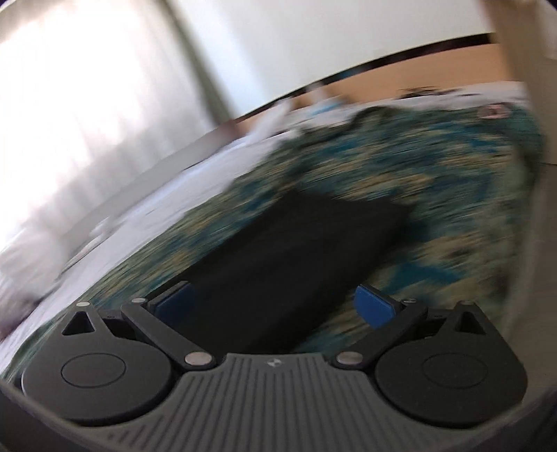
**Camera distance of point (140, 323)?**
0.2 ft.

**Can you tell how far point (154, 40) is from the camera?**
4.6 ft.

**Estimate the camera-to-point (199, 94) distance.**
5.4 ft.

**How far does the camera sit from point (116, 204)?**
4.8 ft.

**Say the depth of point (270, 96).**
4.1 ft.

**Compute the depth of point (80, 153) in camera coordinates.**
4.2 ft.

